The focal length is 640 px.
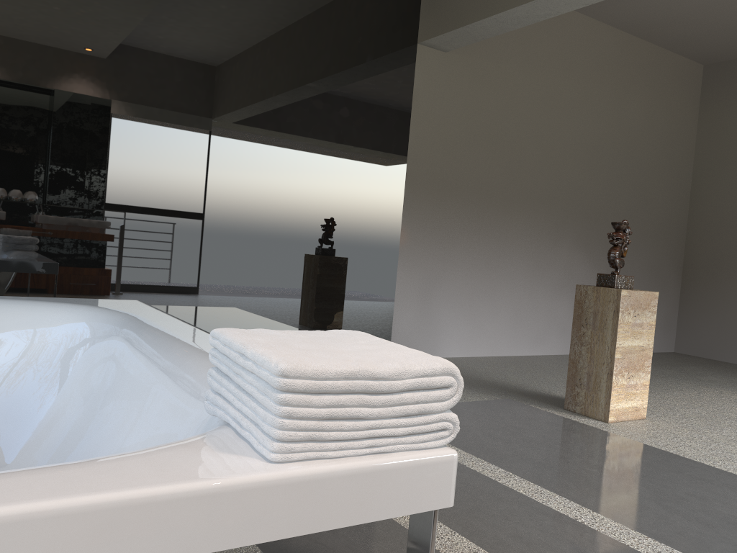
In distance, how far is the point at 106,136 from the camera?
3.55 metres

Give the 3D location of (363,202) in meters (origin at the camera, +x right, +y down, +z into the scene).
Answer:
(-0.03, -0.47, 4.49)

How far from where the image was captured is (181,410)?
4.49 feet

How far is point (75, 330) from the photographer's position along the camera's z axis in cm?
215

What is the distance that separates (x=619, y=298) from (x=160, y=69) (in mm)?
2839

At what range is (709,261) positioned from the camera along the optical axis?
21.2 ft

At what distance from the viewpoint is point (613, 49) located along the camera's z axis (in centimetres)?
583

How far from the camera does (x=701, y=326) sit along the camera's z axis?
6.49 meters

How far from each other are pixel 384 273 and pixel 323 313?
565 millimetres

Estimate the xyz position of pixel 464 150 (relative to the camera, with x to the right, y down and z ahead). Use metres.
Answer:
(0.75, -0.93, 4.96)

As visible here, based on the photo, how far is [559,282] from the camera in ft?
18.6

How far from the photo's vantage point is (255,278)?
4.09 meters

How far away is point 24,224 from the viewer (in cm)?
336

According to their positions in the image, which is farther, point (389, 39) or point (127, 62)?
point (389, 39)

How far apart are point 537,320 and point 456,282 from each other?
1007 millimetres

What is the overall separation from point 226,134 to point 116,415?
2.55 meters

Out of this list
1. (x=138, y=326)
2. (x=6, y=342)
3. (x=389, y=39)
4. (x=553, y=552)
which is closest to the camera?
(x=553, y=552)

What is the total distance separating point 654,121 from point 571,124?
1.22 m

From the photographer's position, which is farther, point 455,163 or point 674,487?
point 455,163

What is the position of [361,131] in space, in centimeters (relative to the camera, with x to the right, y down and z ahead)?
(-5, -96, 444)

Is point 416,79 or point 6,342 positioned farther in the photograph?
point 416,79

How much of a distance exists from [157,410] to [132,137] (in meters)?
2.54

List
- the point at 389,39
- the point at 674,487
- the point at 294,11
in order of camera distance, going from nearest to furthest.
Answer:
the point at 674,487
the point at 294,11
the point at 389,39
